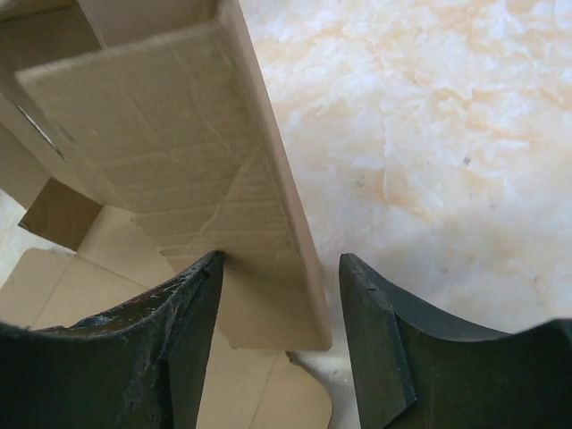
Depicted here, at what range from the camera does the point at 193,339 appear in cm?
10.4

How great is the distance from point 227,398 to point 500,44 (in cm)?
32.8

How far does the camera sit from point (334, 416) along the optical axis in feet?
0.66

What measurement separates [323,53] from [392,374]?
331mm

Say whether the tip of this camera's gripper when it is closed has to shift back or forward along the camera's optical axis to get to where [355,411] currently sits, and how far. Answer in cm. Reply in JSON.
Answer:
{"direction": "forward", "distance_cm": 4.8}

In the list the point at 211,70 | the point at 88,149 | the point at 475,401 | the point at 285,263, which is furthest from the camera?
the point at 285,263

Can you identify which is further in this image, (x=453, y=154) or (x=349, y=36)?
(x=349, y=36)

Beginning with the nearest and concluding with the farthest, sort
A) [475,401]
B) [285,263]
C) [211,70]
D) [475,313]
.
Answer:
1. [475,401]
2. [211,70]
3. [285,263]
4. [475,313]

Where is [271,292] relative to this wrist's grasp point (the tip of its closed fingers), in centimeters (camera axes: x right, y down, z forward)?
(-0.3, 1.5, 1.5)

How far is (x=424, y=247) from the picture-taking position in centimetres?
22.3

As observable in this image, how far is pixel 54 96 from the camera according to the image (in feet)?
0.34

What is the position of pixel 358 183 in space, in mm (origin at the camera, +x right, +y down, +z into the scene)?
(55, -25, 263)

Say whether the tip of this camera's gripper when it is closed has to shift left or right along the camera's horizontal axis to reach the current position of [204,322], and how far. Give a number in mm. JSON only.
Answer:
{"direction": "left", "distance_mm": 24}

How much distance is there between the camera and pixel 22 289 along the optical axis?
358 millimetres

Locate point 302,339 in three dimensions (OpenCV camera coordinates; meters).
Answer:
(0.009, 0.066, 0.190)

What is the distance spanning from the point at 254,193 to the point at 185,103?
0.04 meters

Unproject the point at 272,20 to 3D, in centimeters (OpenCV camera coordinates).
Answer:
(-1.6, -23.0, 40.6)

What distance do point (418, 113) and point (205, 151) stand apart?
0.21 meters

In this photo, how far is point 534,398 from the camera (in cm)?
4.1

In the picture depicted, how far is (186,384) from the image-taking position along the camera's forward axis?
9.6 centimetres

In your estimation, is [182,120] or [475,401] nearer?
[475,401]

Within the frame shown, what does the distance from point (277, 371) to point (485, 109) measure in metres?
0.23

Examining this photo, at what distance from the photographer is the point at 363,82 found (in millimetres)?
305

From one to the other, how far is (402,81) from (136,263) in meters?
0.28

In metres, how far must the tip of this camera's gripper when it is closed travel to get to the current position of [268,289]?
0.02

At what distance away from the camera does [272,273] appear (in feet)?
0.51

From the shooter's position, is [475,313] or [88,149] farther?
[475,313]
